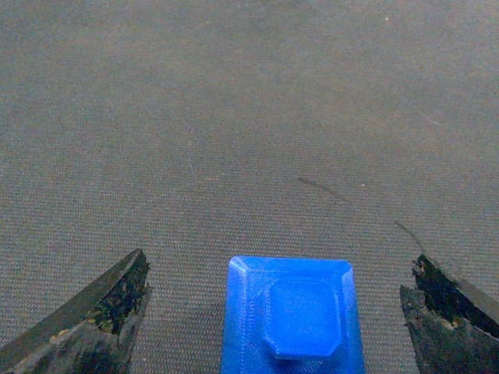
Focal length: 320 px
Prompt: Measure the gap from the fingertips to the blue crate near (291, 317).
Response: 0.7in.

